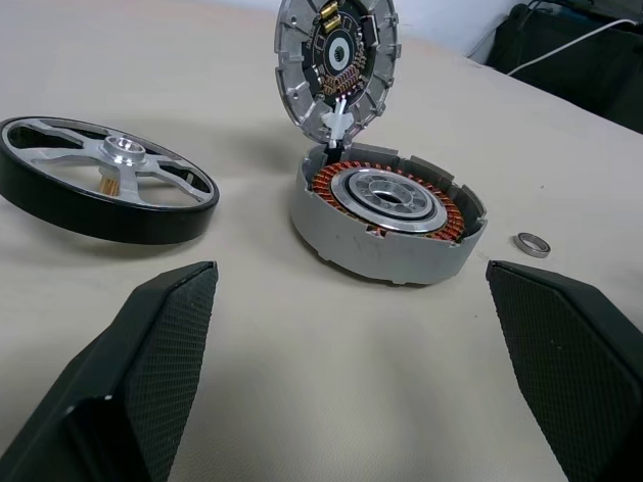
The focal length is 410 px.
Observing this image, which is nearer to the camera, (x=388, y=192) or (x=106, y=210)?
(x=106, y=210)

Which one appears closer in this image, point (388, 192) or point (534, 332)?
point (534, 332)

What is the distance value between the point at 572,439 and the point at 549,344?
1.6 centimetres

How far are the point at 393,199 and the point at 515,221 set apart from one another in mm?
109

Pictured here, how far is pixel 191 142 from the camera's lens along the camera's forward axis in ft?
0.826

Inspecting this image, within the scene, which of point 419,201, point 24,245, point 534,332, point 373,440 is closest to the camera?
point 534,332

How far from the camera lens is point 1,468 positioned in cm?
4.9

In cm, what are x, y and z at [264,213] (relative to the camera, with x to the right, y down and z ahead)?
(-2.9, -1.4, 20.4)

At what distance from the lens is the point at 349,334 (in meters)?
0.151

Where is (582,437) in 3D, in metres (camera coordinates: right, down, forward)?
(0.044, 0.033, 0.066)

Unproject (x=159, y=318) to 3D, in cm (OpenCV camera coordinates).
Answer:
(-2.8, 1.4, 7.0)

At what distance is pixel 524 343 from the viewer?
0.277 ft

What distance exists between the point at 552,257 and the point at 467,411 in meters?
0.139

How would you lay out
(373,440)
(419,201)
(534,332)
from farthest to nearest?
(419,201) → (373,440) → (534,332)

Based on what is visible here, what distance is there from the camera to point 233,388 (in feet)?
0.403

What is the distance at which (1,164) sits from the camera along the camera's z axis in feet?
0.433

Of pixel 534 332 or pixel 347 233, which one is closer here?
pixel 534 332

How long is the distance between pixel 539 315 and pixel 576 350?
0.012 m

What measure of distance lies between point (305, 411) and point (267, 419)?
12 millimetres

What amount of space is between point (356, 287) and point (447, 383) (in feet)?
0.174

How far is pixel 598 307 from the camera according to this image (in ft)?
0.228

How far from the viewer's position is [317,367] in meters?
0.136

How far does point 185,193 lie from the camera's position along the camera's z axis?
0.608 feet
